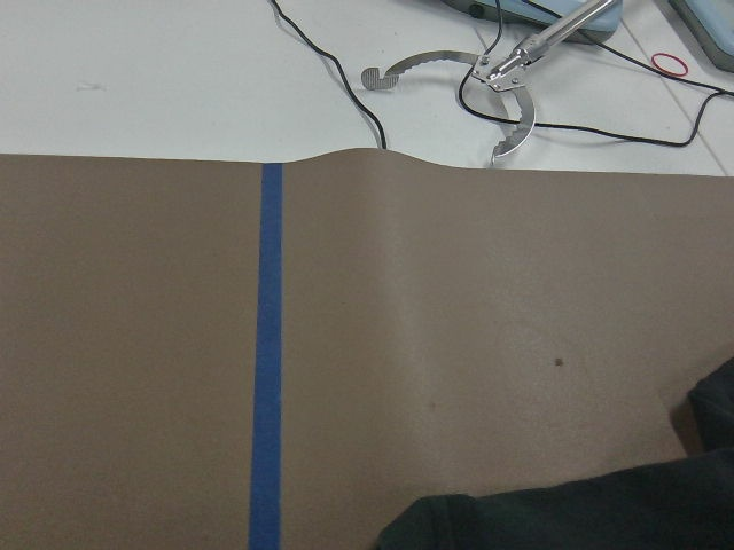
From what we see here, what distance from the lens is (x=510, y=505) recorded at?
18.0cm

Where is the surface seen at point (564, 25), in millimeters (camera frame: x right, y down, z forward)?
(197, -253, 533)

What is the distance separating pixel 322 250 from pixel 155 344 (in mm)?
81

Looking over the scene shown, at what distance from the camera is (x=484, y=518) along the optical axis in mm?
175

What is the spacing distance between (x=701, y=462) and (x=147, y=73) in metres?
0.485

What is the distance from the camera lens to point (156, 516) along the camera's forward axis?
173 millimetres

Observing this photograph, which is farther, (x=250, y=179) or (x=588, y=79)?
(x=588, y=79)

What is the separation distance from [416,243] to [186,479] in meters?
0.140

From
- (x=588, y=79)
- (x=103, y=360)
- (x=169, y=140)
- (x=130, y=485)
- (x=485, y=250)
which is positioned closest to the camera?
(x=130, y=485)

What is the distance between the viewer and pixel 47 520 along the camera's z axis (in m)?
0.168

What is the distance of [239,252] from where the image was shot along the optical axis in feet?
0.780

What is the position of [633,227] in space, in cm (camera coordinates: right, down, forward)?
(13.9, -2.6, 27.8)

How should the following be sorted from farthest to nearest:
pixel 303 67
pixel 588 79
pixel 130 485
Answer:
1. pixel 588 79
2. pixel 303 67
3. pixel 130 485

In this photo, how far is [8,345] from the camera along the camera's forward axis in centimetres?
20.0

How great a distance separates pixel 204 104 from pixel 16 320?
297 millimetres

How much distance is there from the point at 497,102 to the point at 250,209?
0.339 m

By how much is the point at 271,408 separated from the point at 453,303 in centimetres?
9.1

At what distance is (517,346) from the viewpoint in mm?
227

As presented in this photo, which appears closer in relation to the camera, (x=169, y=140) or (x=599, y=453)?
(x=599, y=453)

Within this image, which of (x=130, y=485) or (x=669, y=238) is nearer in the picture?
(x=130, y=485)

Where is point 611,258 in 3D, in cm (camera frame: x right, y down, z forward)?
(12.1, -1.0, 26.4)

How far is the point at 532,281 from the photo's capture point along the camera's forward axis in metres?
0.249

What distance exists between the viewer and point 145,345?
206 mm
